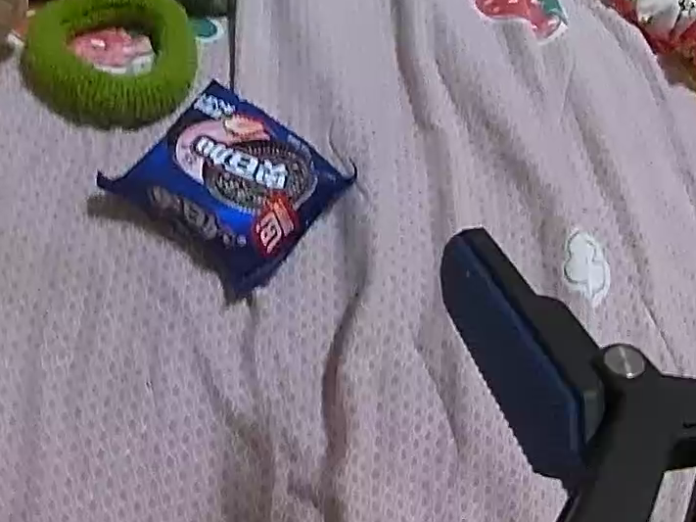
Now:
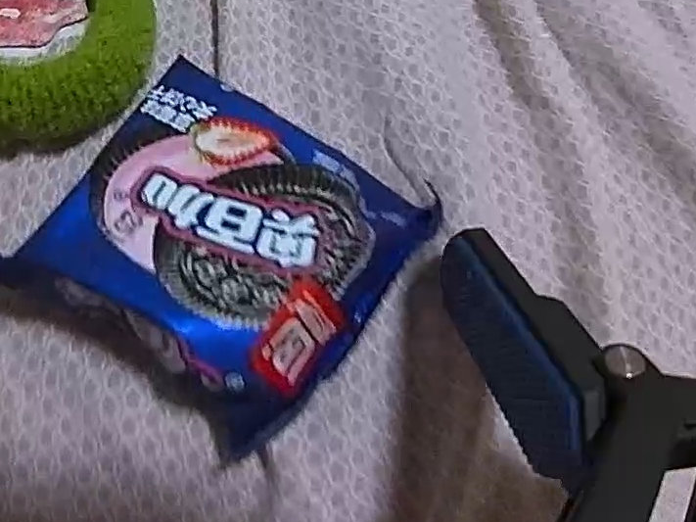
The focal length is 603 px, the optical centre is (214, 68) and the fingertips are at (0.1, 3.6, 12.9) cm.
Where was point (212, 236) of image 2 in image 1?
[232, 170]
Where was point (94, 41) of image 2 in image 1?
[162, 68]
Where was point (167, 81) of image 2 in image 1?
[208, 92]
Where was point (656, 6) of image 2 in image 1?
[525, 73]
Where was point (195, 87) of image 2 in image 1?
[223, 96]
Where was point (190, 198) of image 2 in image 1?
[221, 151]
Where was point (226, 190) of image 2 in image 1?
[240, 148]
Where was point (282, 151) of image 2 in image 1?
[270, 133]
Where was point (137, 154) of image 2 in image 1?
[192, 127]
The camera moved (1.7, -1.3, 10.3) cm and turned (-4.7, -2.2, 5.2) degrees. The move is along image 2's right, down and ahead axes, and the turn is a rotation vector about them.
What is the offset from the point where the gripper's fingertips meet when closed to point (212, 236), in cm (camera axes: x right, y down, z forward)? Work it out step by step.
In image 1: (232, 170)
Lens distortion: small
With the camera's turn undone = (232, 170) rotated by (4.7, 2.2, -5.2) degrees = (262, 117)
Shift in y = 117 - 236 = -119 px
Pixels from centre = 117 - 68 = 49 px
Depth = (focal length · move down - pixels from centre · move ahead) / shift = (603 · (-1.3) - 49 · 10.3) / (-119) = (-783.9 - 504.7) / (-119) = -1288.6 / (-119) = 10.8 cm
Right of the camera = (x - centre x) · depth / focal length = (212 - 214) · 10.8 / 603 = 0.0 cm
Down from the camera = (y - centre y) · depth / focal length = (236 - 68) · 10.8 / 603 = 3.0 cm
From the fingertips = (right, down, depth) - fingertips = (0.0, 3.0, 10.8) - (0.1, 3.6, 12.9) = (-0.1, -0.6, -2.1) cm
Is that point where the fingertips would close? maybe
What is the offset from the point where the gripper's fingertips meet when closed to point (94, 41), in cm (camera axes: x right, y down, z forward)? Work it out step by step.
In image 1: (162, 68)
Lens distortion: small
With the camera's turn undone = (162, 68) rotated by (4.7, 2.2, -5.2) degrees = (183, 22)
Shift in x = 183 - 94 = 89 px
Pixels from centre = 183 - 214 = -31 px
Depth = (focal length · move right - pixels from centre · move ahead) / shift = (603 · 1.7 - (-31) · 10.3) / 89 = (1025.1 - (-319.3)) / 89 = 1344.4 / 89 = 15.1 cm
Right of the camera = (x - centre x) · depth / focal length = (94 - 214) · 15.1 / 603 = -3.0 cm
Down from the camera = (y - centre y) · depth / focal length = (41 - 68) · 15.1 / 603 = -0.7 cm
From the fingertips = (right, down, depth) - fingertips = (-3.0, -0.7, 15.1) - (0.1, 3.6, 12.9) = (-3.1, -4.3, 2.2) cm
Is that point where the fingertips would close? no
